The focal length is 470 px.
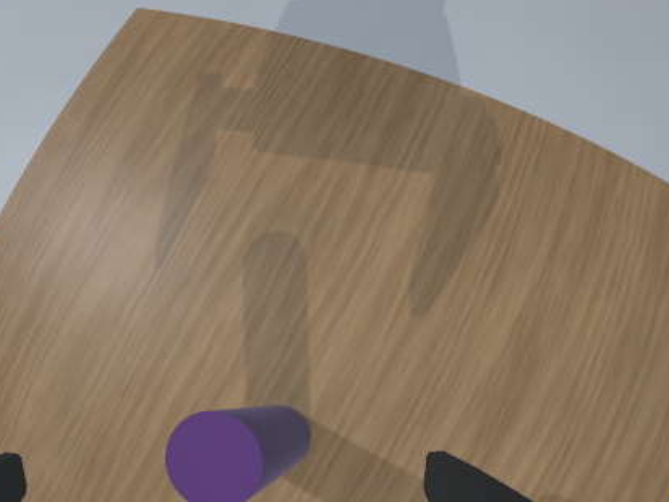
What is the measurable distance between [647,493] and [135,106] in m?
0.284

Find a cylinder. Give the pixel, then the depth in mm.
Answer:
[234, 454], 94 mm

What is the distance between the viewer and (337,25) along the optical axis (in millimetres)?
209

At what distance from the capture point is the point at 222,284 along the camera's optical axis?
0.579 ft

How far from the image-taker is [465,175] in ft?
0.584

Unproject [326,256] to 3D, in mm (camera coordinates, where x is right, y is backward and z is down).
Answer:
(-3, -175, 2)

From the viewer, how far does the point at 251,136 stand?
0.639 feet

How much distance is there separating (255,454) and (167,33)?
8.70 inches

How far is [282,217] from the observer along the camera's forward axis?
0.182 m

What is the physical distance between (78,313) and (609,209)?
229 mm

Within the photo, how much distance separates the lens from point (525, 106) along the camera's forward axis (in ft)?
0.606

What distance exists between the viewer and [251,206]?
0.606 feet

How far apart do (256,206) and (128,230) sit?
5.9cm

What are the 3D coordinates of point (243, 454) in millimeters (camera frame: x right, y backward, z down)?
(-19, -94, 45)

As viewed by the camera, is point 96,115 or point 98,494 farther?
point 96,115

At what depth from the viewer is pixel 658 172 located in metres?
0.169
